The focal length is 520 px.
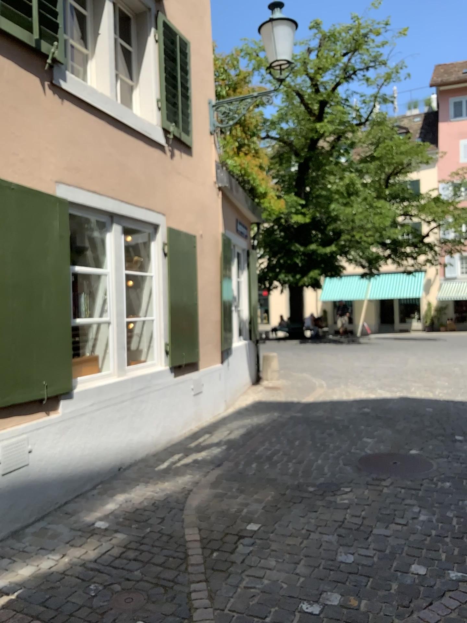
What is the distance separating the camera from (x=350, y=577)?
112 inches

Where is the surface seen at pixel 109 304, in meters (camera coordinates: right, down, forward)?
(-1.15, -0.05, 4.83)

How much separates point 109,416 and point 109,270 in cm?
133

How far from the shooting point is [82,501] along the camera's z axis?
389cm

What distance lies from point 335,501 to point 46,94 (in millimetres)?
3667

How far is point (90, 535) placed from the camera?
337 cm

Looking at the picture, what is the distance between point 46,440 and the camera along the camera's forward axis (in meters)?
3.73

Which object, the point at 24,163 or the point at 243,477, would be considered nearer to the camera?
the point at 24,163

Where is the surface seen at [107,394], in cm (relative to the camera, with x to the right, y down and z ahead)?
(-106, 70, 436)

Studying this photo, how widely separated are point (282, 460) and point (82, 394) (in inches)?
75.1

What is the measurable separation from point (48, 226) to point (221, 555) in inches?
98.4

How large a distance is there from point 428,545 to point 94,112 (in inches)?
162

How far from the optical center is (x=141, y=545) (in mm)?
3246

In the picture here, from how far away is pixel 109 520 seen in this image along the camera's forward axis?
141 inches

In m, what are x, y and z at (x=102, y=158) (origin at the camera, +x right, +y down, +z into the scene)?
(-1.15, -1.31, 4.55)

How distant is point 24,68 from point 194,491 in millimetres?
3335

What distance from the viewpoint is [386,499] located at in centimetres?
388

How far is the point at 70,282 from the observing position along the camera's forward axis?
4184 mm

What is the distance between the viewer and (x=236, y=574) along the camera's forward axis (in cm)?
292
